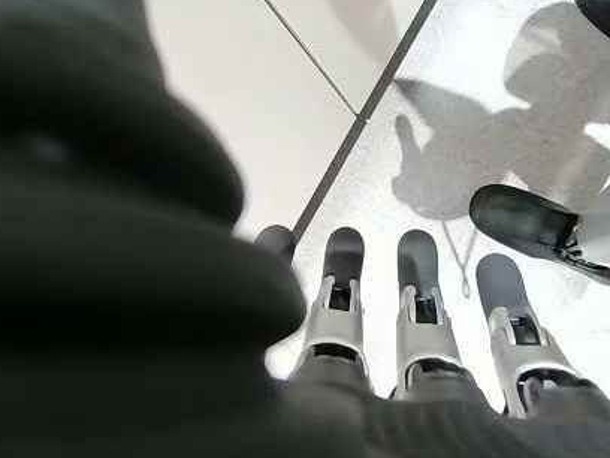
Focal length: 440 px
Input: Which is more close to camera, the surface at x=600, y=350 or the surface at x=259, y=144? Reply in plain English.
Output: Looks like the surface at x=259, y=144.
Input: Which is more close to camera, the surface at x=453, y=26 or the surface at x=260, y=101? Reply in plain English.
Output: Looks like the surface at x=260, y=101.
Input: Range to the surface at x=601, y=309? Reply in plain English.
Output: Estimated at 448 millimetres.
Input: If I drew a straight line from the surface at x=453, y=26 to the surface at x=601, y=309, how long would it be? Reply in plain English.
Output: 357 millimetres
